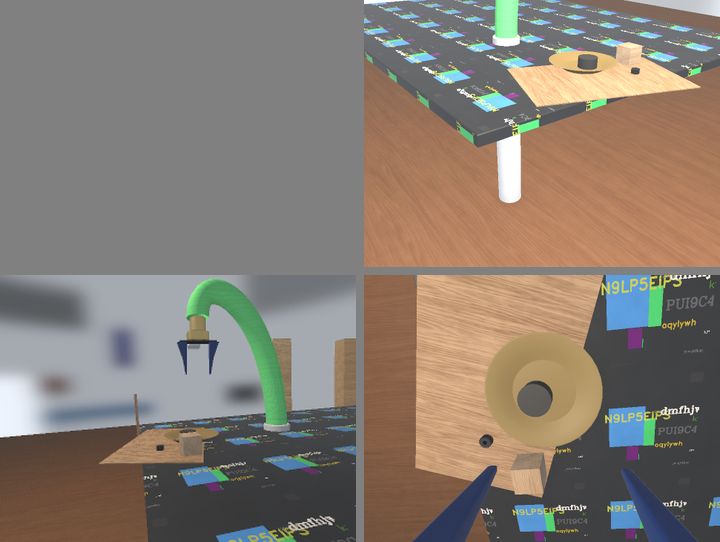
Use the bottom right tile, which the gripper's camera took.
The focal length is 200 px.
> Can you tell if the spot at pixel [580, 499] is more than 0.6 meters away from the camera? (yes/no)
no
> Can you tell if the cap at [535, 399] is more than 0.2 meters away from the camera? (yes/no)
yes
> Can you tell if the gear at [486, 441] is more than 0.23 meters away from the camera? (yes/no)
yes
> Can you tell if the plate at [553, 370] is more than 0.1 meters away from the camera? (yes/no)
yes
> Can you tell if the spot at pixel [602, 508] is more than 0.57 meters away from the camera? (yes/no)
no
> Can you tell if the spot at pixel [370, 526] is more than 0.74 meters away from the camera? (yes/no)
yes
